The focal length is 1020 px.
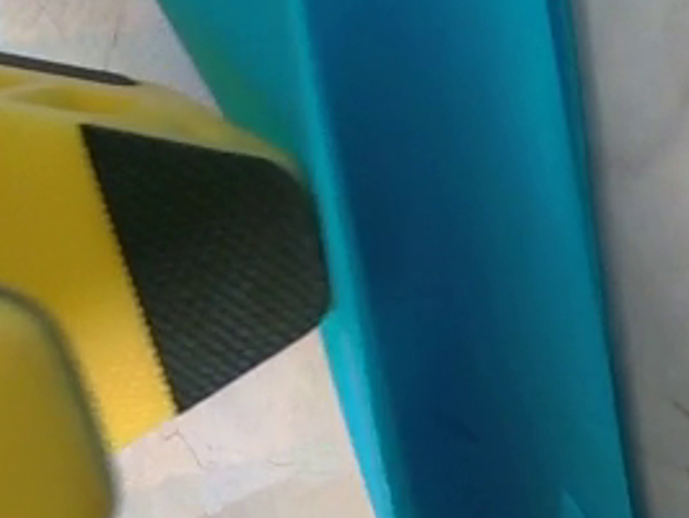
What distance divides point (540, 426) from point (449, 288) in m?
0.012

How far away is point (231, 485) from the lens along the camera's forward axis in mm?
162

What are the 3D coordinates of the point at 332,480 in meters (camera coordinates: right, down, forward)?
(-0.001, 0.027, 0.124)

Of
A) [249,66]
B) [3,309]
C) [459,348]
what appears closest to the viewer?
[3,309]

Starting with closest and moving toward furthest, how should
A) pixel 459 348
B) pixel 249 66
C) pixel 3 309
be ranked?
1. pixel 3 309
2. pixel 459 348
3. pixel 249 66

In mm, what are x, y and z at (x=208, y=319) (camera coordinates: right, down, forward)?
(-13, 6, 98)

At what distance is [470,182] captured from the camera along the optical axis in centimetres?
7.4

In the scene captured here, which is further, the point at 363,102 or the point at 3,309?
the point at 363,102

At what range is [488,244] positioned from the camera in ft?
0.243

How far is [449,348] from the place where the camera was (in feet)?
0.259

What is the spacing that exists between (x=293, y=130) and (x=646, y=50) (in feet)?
0.137

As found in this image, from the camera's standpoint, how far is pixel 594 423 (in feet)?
0.230

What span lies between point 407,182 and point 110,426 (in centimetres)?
4.3

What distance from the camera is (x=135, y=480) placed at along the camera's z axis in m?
0.228

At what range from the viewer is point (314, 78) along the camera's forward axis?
0.080 metres

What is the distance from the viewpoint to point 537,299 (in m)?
0.072

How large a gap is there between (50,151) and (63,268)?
0.011 m

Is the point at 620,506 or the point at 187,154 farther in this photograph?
the point at 187,154

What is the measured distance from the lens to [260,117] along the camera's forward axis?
0.104 m

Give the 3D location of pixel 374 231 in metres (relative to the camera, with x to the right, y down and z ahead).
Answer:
(0.002, -0.002, 0.081)

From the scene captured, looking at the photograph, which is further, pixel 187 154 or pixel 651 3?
pixel 187 154
